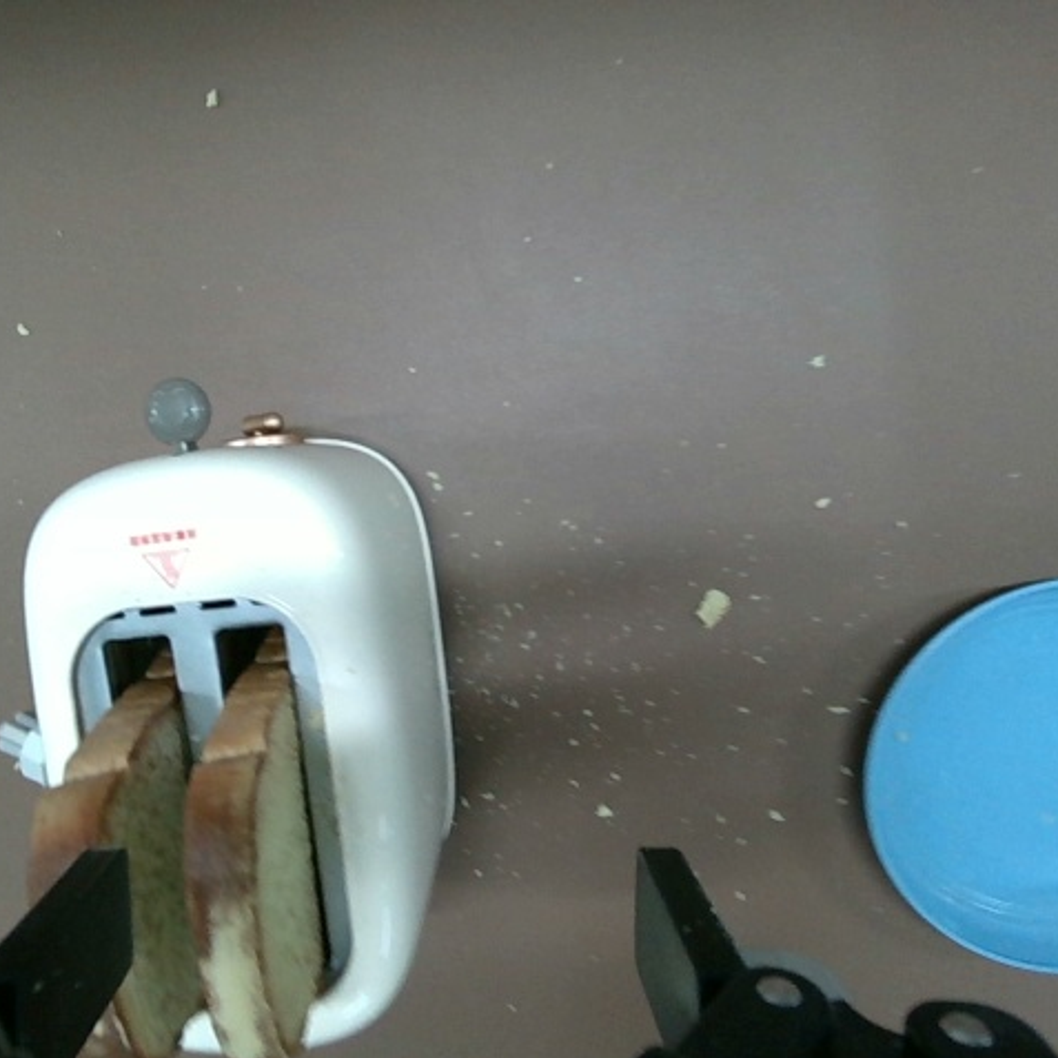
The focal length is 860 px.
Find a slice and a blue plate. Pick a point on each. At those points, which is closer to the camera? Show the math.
Slice: pixel (251, 888), depth ≈ 22.9 cm
Blue plate: pixel (1005, 737), depth ≈ 42.7 cm
Comparison: 22.9 < 42.7
Closer to the camera: slice
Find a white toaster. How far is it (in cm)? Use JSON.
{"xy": [194, 548], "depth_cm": 29.1}
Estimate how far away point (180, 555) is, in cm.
29.1
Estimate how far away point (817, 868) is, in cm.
44.9
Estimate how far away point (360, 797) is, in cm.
29.8
